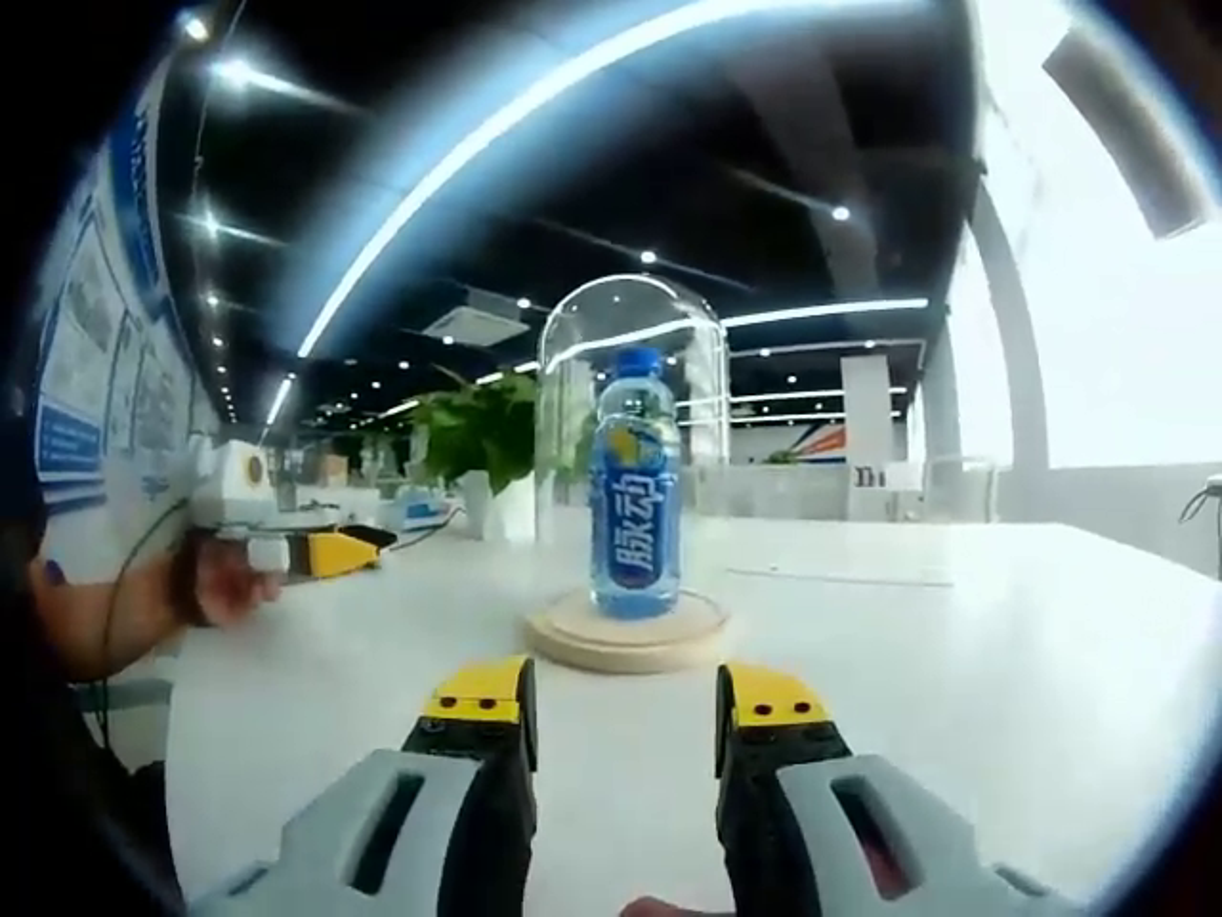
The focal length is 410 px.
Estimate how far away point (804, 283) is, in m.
3.49
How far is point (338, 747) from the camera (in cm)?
11.4
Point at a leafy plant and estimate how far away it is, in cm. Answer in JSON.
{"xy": [482, 425], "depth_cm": 63.4}
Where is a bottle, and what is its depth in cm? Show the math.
Position in the image: (634, 463)
Edge pixels: (590, 483), (678, 483)
Span in the image = 678 - 590 = 88 px
Real span: about 6.6 cm
Depth = focal length * real span / span in the image = 410 * 6.6 / 88 = 30.8 cm
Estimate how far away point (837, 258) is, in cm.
301.3
